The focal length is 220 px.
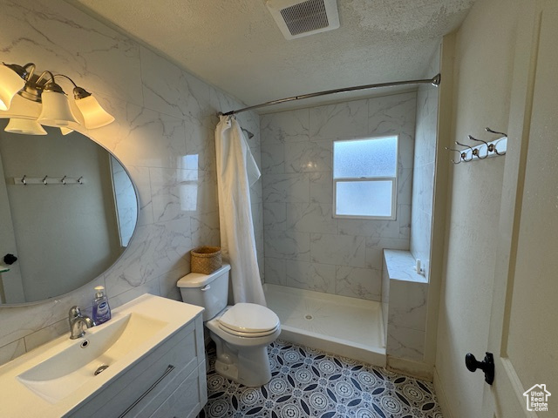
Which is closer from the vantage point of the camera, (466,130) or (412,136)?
(466,130)

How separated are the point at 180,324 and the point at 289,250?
1.78 metres

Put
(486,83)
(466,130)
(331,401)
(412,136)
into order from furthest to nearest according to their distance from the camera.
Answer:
(412,136)
(331,401)
(466,130)
(486,83)

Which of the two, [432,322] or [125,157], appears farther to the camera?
[432,322]

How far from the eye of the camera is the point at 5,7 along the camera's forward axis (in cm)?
87

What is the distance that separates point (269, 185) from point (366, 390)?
2144 mm

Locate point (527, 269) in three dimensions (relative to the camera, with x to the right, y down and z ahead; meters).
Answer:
(0.55, 0.13, 0.49)

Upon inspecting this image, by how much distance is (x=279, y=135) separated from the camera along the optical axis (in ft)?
8.73

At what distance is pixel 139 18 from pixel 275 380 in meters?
2.47

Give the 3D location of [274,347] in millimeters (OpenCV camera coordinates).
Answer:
(-44, 1268, 2025)

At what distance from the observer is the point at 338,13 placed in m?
1.15

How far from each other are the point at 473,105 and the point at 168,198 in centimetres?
185

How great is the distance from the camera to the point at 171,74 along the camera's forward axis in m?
1.56

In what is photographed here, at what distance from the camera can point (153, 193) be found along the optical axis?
1451 millimetres

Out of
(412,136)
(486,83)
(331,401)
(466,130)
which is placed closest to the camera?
(486,83)

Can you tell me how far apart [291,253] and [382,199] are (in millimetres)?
1239

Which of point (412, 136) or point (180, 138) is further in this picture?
point (412, 136)

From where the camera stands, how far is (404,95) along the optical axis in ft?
7.06

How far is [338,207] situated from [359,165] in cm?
52

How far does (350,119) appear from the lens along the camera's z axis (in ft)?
7.77

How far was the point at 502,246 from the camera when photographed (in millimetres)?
595

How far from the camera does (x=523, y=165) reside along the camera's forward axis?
0.52 metres

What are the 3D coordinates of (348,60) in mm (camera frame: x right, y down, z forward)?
(498, -1068, 1585)
